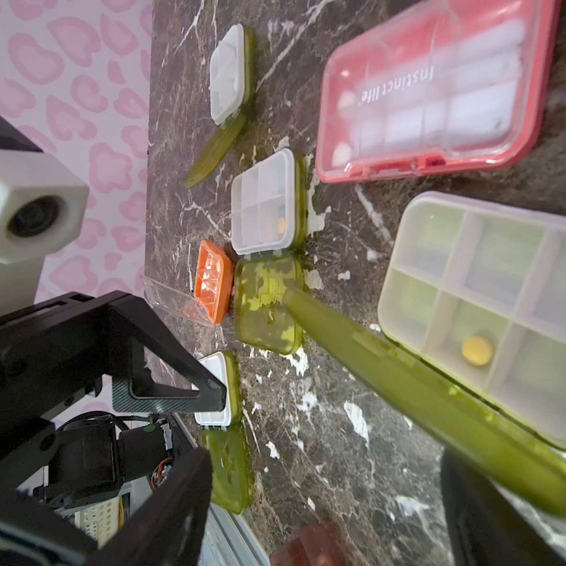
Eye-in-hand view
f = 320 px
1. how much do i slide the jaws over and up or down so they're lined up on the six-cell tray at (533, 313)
right by 7 cm, up by 3 cm
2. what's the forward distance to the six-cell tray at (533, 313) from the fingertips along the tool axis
3 cm
